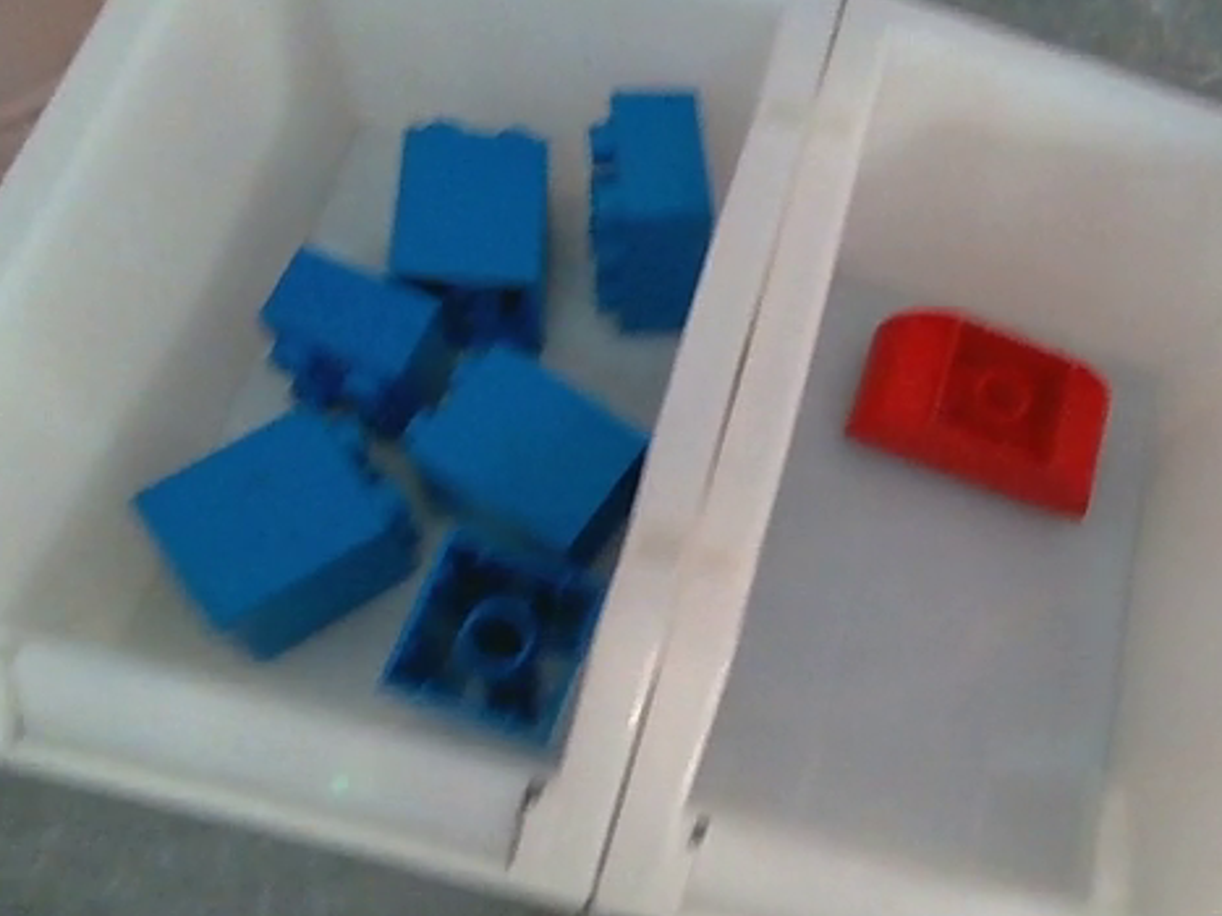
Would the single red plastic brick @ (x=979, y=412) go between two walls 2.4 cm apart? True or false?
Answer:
false
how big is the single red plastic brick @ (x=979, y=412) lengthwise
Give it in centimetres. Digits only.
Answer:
6.0
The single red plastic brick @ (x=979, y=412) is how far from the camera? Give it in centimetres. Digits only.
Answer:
24.1
